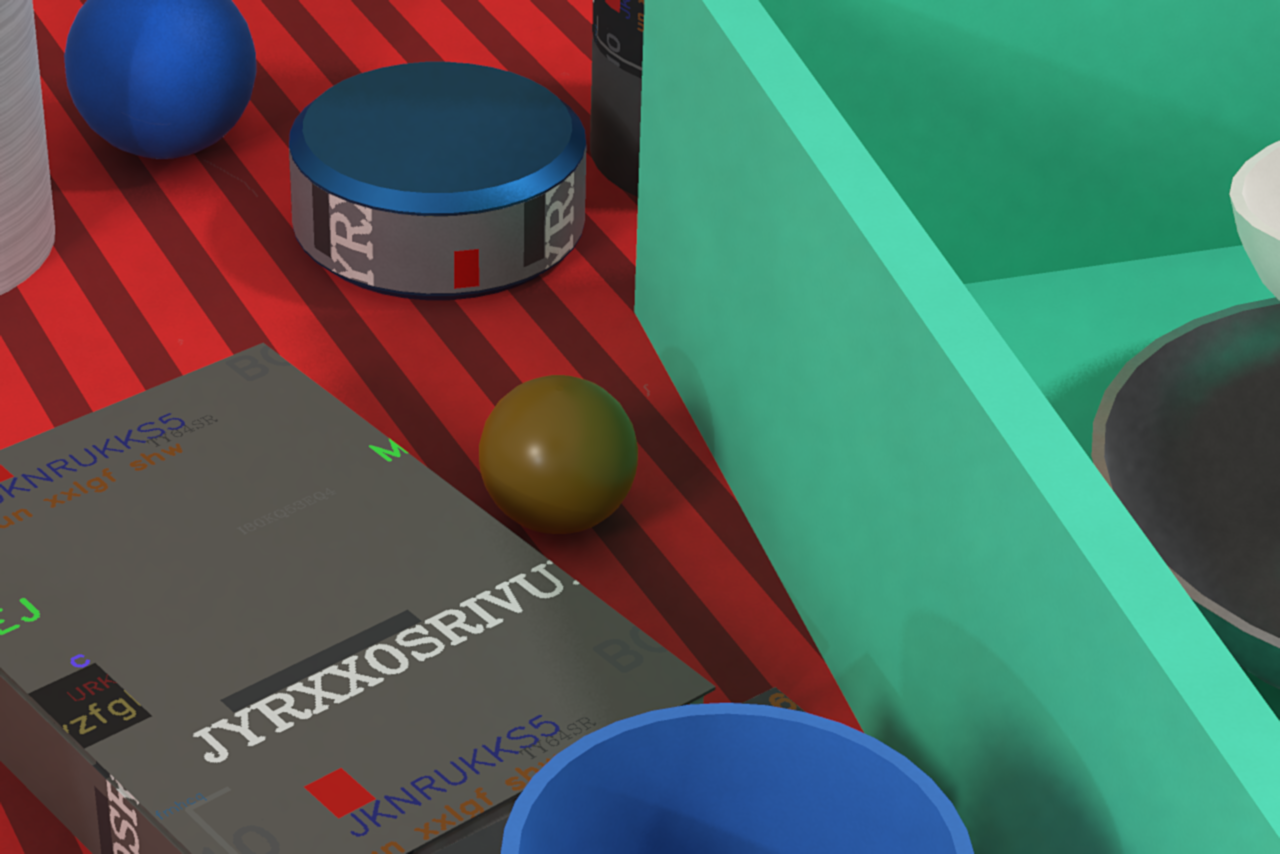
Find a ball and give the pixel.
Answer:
(558, 454)

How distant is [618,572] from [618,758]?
0.652 feet

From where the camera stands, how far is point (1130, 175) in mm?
833

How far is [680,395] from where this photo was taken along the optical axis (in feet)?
2.598

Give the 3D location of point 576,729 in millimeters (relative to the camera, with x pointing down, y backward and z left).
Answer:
(65, -634, 14)

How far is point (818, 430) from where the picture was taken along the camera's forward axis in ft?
2.235

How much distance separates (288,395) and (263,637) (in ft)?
0.315

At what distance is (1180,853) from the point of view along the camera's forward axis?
518 mm

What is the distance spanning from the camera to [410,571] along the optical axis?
0.678m

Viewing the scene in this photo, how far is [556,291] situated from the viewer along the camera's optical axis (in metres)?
0.833

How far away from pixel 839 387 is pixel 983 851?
0.112m

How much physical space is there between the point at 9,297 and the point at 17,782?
20.4 cm

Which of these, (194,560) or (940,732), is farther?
(194,560)

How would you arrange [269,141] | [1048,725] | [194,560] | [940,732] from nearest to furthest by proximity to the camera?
[1048,725], [940,732], [194,560], [269,141]

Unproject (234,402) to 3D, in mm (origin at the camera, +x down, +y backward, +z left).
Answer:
(-6, -732, 101)

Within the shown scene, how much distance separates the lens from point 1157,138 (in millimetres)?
828

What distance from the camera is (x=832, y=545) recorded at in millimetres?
683

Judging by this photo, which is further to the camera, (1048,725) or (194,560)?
(194,560)
